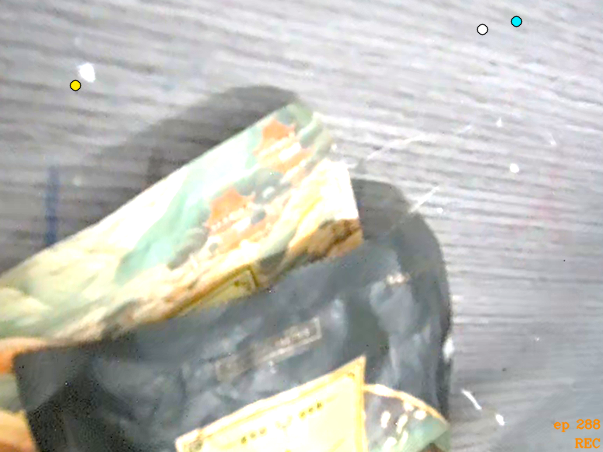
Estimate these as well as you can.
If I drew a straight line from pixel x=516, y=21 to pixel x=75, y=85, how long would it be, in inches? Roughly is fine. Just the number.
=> 3
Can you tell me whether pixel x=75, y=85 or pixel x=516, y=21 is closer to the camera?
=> pixel x=75, y=85
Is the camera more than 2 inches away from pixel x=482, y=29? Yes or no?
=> yes
